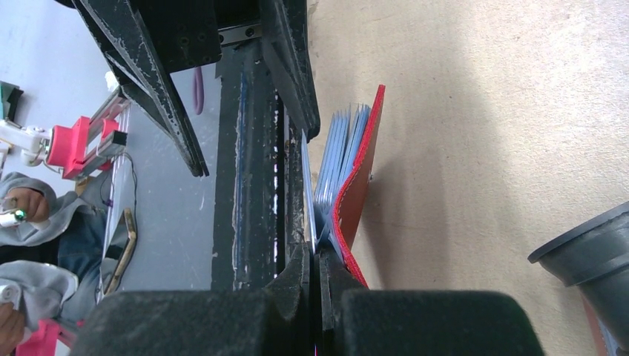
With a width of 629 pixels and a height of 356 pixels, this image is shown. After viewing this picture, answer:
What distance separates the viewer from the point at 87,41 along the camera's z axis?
88.81 inches

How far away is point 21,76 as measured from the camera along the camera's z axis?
6.986 ft

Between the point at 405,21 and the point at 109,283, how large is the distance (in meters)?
0.66

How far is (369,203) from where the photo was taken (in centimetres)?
24.4

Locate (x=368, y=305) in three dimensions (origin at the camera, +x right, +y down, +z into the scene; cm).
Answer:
(0.6, 1.5, 3.9)

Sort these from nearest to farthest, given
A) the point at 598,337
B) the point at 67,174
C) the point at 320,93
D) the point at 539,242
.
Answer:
the point at 598,337 < the point at 539,242 < the point at 320,93 < the point at 67,174

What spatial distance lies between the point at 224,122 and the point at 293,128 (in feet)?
0.41

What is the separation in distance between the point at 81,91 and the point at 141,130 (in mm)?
2035

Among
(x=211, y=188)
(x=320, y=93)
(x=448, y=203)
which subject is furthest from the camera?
(x=211, y=188)

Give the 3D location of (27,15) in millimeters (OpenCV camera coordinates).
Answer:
(-2046, -1157, 2227)

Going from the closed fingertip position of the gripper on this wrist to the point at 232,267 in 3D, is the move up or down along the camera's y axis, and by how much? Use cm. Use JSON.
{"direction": "down", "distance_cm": 5.6}

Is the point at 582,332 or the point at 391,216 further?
the point at 391,216

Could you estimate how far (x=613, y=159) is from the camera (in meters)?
0.15

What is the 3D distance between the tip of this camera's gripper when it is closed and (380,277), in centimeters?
9.9

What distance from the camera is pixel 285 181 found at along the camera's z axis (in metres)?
0.32

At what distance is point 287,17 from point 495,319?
0.15 meters

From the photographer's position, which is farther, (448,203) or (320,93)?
(320,93)

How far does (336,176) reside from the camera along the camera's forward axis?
144 mm

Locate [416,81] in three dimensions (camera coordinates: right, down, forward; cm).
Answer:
(7.0, -7.2, 23.2)

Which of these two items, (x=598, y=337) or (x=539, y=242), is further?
(x=539, y=242)

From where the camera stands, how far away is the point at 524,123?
179 mm

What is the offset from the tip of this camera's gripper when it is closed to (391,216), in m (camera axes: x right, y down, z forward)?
(0.053, -0.011, 0.083)

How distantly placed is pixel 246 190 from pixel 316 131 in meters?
0.21

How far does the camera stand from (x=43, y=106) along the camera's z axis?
2105mm

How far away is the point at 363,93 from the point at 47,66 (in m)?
2.80

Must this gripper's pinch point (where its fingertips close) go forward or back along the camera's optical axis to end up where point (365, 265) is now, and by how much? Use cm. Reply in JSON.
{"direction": "forward", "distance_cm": 9.2}

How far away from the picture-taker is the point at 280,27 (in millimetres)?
152
